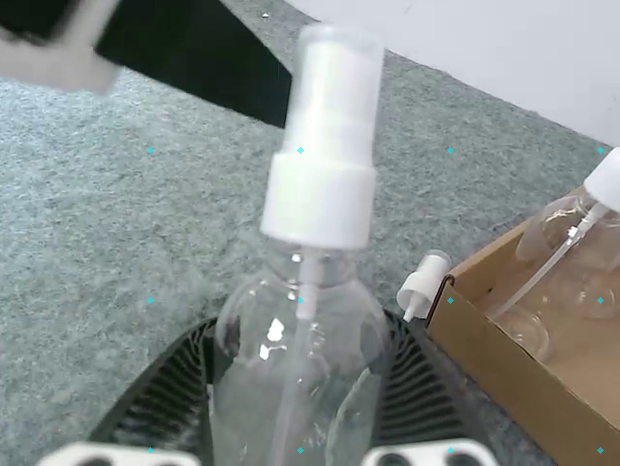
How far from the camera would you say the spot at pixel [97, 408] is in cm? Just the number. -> 22.6
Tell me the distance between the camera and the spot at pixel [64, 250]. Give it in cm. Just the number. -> 29.4
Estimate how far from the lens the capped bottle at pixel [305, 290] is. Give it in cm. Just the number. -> 10.2
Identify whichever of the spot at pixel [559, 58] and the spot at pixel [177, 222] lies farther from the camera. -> spot at pixel [559, 58]
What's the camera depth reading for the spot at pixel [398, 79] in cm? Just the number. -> 54.2
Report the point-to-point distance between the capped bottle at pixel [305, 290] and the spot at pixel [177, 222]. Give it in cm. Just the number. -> 23.1
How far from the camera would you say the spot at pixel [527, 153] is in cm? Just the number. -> 44.9
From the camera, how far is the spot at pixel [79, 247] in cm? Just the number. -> 29.6
